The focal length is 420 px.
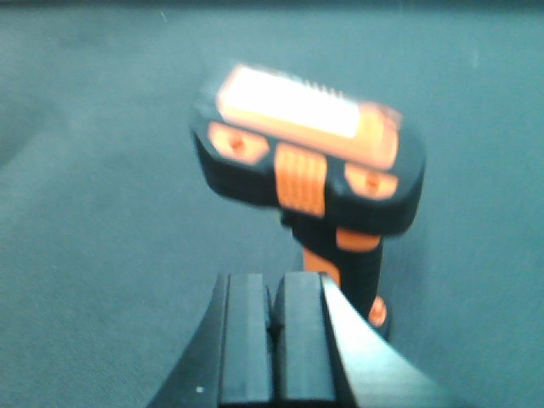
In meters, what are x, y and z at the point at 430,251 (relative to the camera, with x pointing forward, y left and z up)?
(0.333, -0.125, -0.048)

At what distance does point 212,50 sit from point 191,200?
334mm

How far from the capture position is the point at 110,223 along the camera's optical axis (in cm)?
40.5

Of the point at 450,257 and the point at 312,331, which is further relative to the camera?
the point at 450,257

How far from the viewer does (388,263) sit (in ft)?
1.087

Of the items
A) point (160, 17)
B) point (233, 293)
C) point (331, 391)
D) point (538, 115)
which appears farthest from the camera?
point (160, 17)

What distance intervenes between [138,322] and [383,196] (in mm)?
223

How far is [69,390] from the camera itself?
11.35 inches

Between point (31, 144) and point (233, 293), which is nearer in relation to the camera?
point (233, 293)

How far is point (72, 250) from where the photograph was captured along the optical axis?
0.385 meters

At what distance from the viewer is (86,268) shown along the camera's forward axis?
366 millimetres

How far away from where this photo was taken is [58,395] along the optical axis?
287 millimetres

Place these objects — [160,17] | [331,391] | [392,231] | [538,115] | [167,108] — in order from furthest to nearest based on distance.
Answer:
[160,17], [167,108], [538,115], [392,231], [331,391]

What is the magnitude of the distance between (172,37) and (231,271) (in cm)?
49.7

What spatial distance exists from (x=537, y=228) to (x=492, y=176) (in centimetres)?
6.4

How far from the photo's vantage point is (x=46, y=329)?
0.326m

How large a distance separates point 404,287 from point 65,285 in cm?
27.3

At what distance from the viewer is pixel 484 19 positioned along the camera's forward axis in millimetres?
588

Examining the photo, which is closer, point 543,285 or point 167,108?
point 543,285

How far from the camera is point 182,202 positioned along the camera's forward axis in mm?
411

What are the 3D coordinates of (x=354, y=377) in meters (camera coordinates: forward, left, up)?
(0.073, -0.014, -0.032)

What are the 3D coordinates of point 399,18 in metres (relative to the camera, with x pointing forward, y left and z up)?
(0.636, -0.192, 0.258)

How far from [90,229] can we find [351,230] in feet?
0.971
